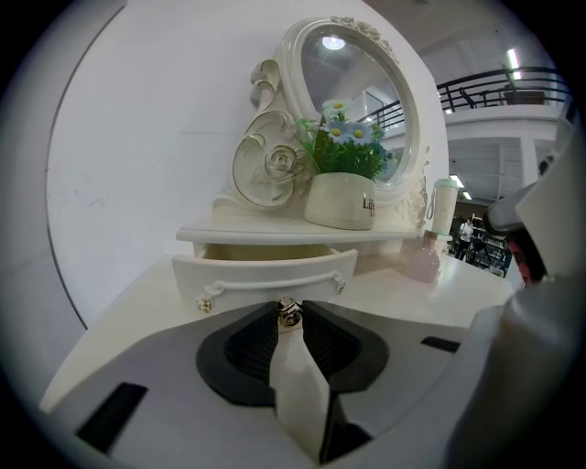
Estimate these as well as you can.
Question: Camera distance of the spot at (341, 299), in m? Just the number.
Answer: 0.172

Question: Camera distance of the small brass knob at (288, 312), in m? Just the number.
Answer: 0.098

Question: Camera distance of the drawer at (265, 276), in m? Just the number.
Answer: 0.100

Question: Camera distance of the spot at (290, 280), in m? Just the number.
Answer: 0.106

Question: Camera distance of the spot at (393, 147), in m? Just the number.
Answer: 0.335

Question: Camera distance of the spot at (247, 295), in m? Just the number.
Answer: 0.100

